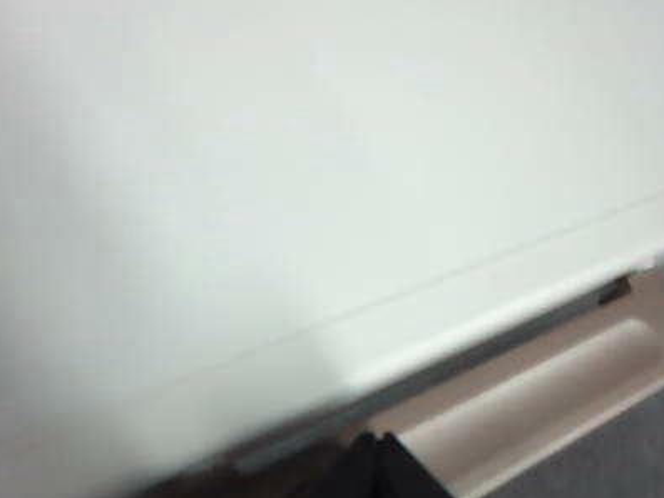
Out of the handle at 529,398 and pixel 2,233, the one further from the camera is the handle at 529,398.
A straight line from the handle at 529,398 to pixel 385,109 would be 7.0 centimetres long.
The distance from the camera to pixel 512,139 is 17.6 centimetres.
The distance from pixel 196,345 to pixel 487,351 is 7.1 centimetres.
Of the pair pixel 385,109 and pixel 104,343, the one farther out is pixel 385,109.
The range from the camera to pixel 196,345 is 12.8 centimetres.
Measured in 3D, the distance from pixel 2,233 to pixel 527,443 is 10.5 centimetres.
